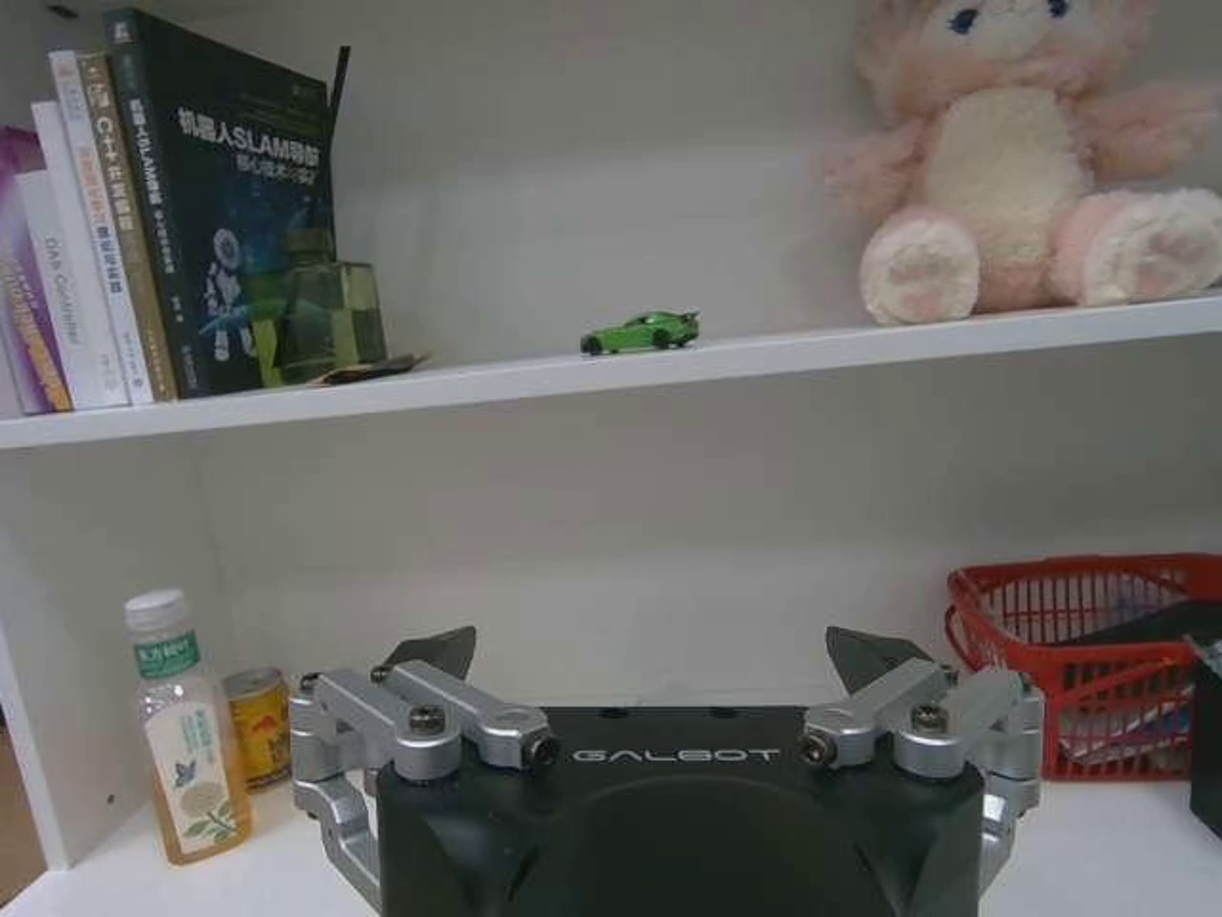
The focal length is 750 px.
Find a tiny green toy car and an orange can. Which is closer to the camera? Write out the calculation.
Tiny green toy car: at (655, 329), depth ~ 48.9 cm
Orange can: at (256, 692), depth ~ 64.4 cm
Comparison: 48.9 < 64.4
Closer: tiny green toy car
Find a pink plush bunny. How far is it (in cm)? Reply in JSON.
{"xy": [999, 148], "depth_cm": 50.1}
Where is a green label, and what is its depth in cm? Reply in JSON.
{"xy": [159, 660], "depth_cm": 54.9}
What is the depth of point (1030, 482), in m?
0.669
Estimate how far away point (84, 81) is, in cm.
50.2
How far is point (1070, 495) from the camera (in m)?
0.667
